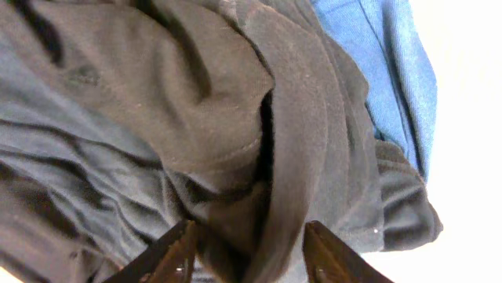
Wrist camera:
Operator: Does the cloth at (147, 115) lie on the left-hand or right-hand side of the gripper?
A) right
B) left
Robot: B
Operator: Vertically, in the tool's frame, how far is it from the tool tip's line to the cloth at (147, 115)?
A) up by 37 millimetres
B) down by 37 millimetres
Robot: A
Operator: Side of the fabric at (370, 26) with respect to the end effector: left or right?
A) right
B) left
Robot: A
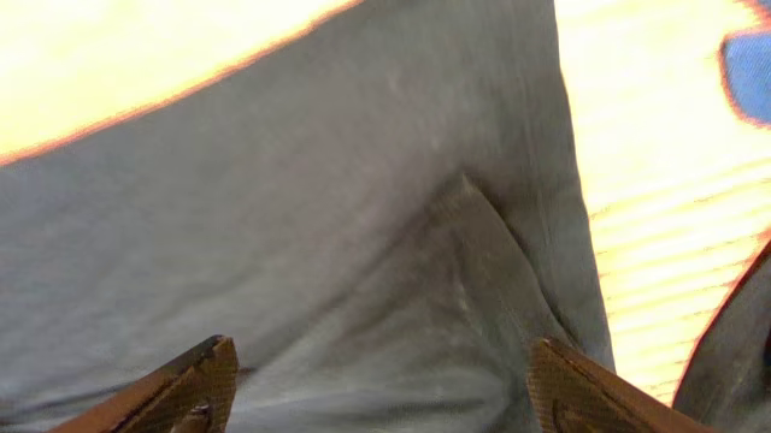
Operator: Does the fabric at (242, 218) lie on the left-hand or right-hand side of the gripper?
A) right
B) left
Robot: B
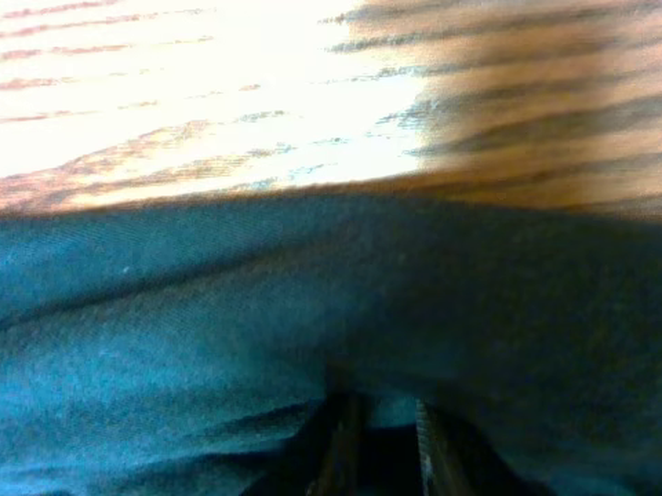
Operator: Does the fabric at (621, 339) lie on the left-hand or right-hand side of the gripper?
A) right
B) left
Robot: A
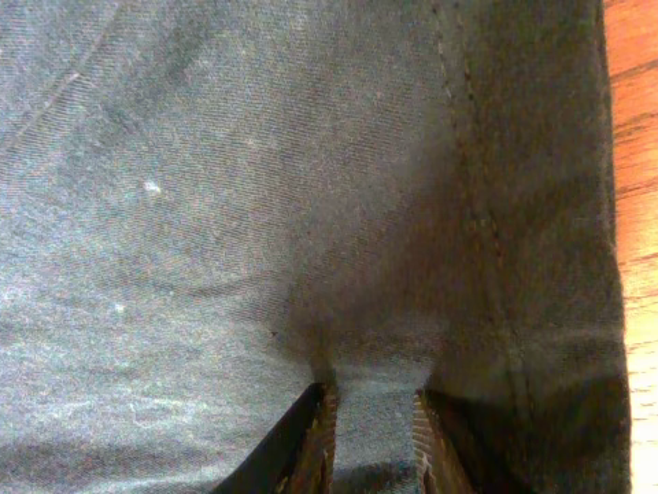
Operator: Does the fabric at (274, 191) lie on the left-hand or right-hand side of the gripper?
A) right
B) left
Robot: B
